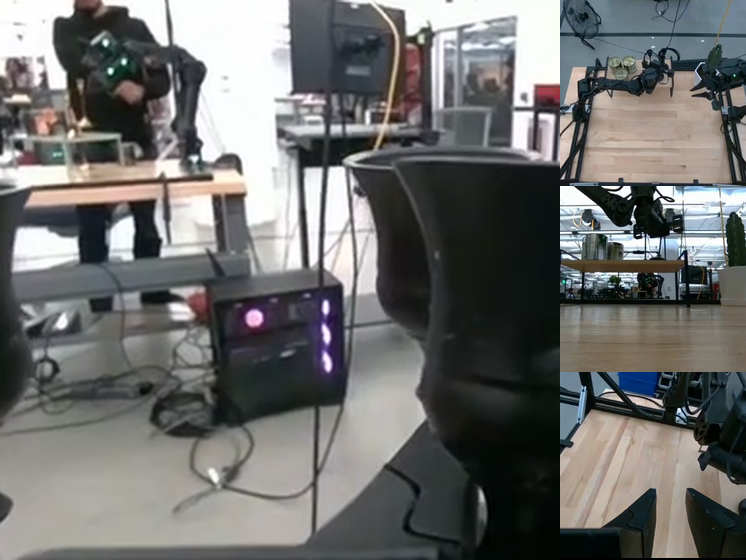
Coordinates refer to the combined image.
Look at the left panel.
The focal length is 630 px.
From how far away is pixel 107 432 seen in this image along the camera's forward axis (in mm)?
2353

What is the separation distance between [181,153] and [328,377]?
1.070 metres

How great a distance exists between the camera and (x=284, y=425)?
2.266 meters

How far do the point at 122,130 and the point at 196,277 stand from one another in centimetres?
78.7

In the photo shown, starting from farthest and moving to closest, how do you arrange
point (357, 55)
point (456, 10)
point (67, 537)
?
1. point (456, 10)
2. point (357, 55)
3. point (67, 537)

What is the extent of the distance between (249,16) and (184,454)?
266.6 centimetres

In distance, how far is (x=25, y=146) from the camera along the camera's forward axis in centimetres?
267.3

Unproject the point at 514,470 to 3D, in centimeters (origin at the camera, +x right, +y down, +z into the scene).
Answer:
(2.6, 2.2, 6.7)

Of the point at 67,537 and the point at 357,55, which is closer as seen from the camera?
the point at 67,537

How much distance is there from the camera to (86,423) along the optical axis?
95.89 inches

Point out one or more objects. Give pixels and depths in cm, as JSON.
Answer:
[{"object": "black goblet-shaped candle stick holder", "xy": [556, 322], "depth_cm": 6.4}]

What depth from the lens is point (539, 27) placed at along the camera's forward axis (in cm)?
517.8

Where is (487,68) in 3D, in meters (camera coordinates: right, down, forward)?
(1.759, -1.813, 5.158)

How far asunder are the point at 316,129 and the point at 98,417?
1.379m

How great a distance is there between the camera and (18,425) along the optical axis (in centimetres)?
247.8

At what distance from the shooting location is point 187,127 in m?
2.627

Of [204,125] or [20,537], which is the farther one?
[204,125]

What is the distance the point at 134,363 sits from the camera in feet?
9.341
